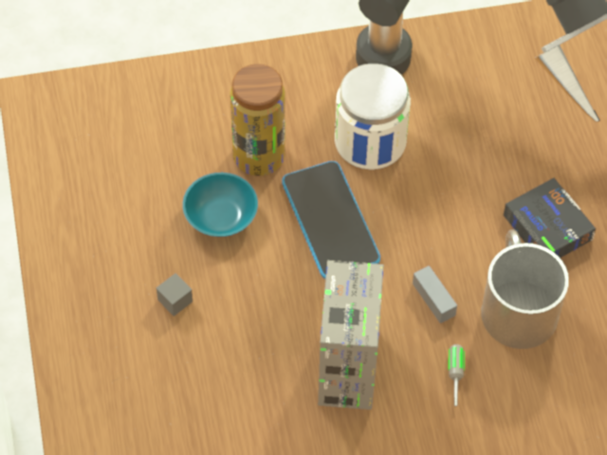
Q1. Work out how far pixel column 282, row 103 is from the block at column 174, row 294. Give it in metres.
A1. 0.25 meters.

Q2. What's the distance to the box at column 350, row 335 from the camera position? Give it in metres.
A2. 1.86 meters.

Q3. Estimate the camera's range to the jar at column 372, row 116. Give it in metres.
A3. 2.06 meters.

Q4. How long would a straight line from the box at column 350, row 335 to pixel column 350, row 396 be? Give it in metres.
A4. 0.12 meters.

Q5. What's the distance between the phone at column 329, row 216 and the jar at column 372, row 116? Give it in metres.
A5. 0.13 meters.

Q6. does pixel column 269, row 33 sit closer to the lens than the phone at column 329, row 216 does
(yes/no)
A6. No.

Q7. Could you estimate how far the block at column 174, row 294 is from the camera? Give it in metres.
A7. 2.02 meters.

